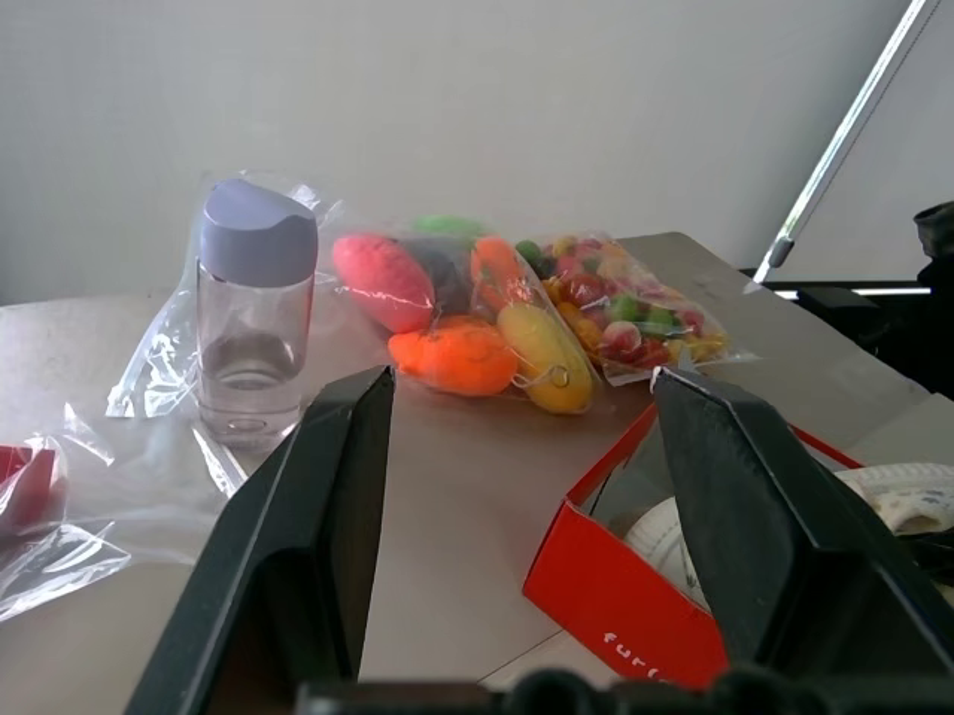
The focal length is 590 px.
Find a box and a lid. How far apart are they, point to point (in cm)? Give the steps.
Box: pixel (588, 580), depth ≈ 28.3 cm
Lid: pixel (260, 234), depth ≈ 29.4 cm
Offset across the image ≈ 23.6 cm
Depth offset = 29.4 − 28.3 = 1.1 cm
Distance = √(offset across the image² + depth offset²) = √(23.6² + 1.1²) = 23.6 cm
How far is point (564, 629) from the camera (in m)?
0.30
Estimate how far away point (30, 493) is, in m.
0.28
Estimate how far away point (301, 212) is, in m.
0.31
